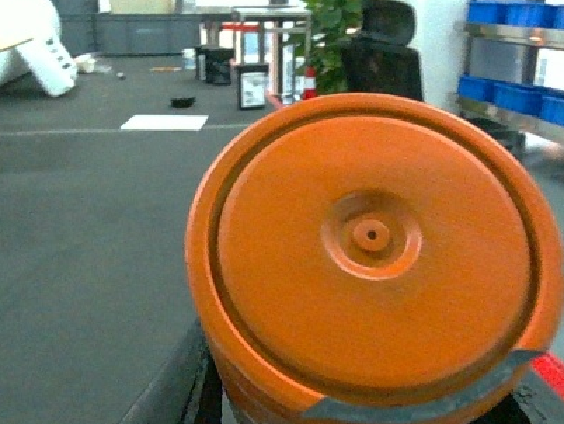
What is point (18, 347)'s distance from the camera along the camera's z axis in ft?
1.923

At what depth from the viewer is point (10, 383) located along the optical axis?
20.98 inches

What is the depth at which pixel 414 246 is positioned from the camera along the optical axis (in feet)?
0.220

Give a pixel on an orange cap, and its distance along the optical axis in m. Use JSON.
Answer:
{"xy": [373, 273], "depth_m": 0.067}

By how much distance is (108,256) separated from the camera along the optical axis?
0.789m

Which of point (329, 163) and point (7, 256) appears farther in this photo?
point (7, 256)

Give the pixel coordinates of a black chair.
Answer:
[387, 62]

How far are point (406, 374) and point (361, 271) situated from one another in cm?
1.2

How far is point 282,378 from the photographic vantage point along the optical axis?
6.4cm

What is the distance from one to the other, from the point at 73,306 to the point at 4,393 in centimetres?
15.4

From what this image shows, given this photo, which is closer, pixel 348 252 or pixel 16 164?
pixel 348 252

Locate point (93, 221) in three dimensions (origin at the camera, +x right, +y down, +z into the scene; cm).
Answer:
(-30.4, 1.5, 90.2)

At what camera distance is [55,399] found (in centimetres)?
51.5

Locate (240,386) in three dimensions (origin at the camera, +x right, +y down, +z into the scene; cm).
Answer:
(-0.5, 2.2, 7.1)

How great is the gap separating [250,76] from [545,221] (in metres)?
1.626

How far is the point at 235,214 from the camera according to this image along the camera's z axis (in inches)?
2.65

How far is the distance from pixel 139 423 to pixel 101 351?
0.551m

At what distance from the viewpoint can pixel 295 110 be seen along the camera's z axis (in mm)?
71

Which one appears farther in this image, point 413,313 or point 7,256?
point 7,256
